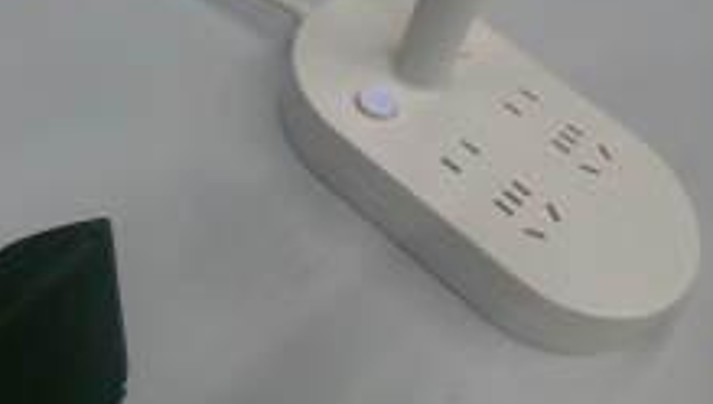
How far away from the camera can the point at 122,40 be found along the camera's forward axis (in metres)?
0.294

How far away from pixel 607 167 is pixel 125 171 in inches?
7.16

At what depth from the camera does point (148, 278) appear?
0.238m

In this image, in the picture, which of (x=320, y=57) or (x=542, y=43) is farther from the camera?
(x=542, y=43)

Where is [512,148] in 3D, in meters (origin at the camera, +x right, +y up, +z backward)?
(0.060, 0.021, -0.267)

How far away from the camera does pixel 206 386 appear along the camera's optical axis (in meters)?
0.223

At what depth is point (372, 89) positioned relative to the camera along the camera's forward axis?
264 millimetres

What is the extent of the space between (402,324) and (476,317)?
0.029 metres

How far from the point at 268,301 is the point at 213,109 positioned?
0.086 metres

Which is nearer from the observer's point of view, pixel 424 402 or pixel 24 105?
pixel 424 402

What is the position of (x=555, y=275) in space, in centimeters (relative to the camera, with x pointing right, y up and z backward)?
(6.8, -2.5, -23.7)

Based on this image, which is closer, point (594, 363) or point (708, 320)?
point (594, 363)

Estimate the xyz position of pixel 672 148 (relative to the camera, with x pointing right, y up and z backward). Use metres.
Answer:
(0.153, 0.026, -0.333)

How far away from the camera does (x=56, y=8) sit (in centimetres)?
29.7

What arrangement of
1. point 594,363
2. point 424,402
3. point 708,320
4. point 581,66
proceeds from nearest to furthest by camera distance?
1. point 424,402
2. point 594,363
3. point 708,320
4. point 581,66

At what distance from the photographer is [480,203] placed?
0.813 feet

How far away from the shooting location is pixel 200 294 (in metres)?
0.239

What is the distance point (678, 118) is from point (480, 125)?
0.459 ft

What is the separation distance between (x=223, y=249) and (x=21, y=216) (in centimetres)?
6.6

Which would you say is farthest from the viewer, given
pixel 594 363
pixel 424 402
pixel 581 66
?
pixel 581 66

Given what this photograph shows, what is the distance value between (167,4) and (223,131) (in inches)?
2.90

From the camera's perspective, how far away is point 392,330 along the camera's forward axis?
9.70 inches

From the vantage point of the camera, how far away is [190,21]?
0.309 meters
